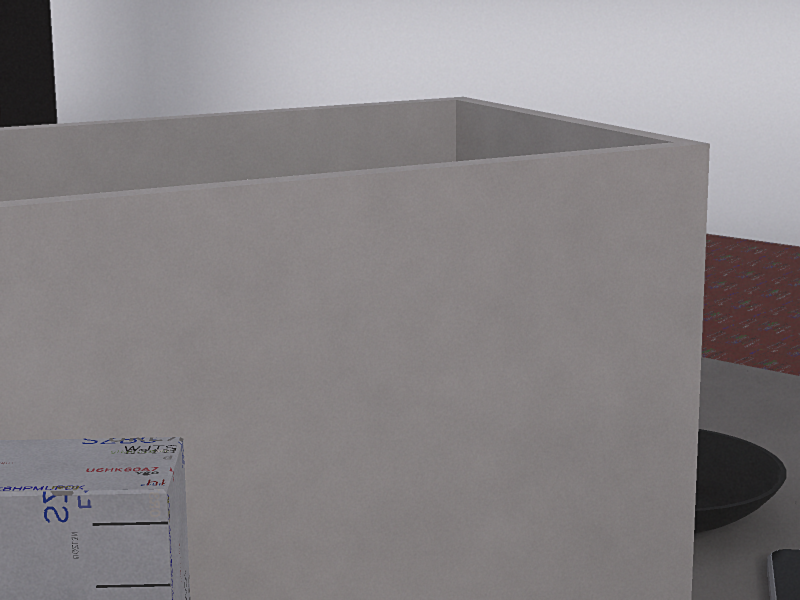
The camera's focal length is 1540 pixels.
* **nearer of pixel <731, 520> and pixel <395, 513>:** Pixel <395, 513>
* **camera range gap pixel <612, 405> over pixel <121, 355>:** 10.3 cm
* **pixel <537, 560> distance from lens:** 62.8 cm
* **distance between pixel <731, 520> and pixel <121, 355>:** 37.2 cm
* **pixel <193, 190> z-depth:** 52.6 cm
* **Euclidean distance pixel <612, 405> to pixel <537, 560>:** 7.0 cm
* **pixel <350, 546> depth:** 58.5 cm
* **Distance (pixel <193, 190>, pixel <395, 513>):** 15.2 cm
